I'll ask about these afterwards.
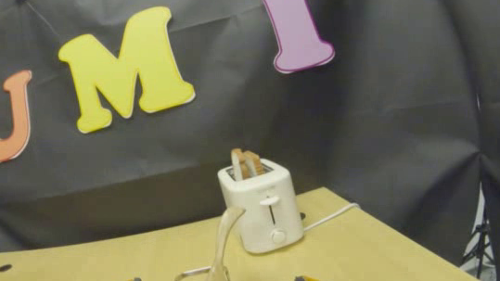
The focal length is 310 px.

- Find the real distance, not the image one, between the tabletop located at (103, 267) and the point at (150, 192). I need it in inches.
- About 10.2 in.
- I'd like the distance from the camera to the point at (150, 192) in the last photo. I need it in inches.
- About 30.0 in.
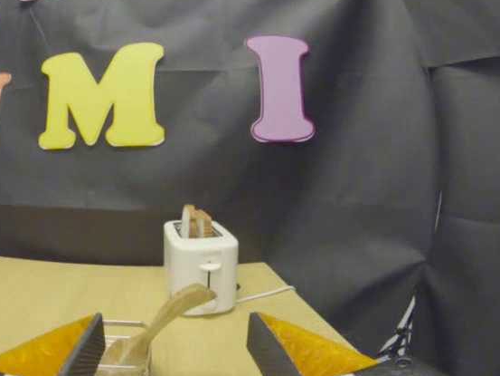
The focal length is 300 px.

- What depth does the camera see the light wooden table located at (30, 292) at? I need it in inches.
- About 18.5 in.
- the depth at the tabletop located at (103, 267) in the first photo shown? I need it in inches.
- About 23.1 in.
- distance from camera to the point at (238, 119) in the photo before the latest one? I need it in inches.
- About 29.7 in.
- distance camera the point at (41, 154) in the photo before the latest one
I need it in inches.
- About 29.0 in.
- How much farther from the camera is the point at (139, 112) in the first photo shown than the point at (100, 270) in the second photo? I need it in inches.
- 3.9 in.
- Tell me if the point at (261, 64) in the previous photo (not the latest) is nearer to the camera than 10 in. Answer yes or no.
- No.
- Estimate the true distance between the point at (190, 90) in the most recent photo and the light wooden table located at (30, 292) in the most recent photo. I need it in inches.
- About 25.8 in.
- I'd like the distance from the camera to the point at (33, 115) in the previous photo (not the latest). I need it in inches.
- About 28.8 in.
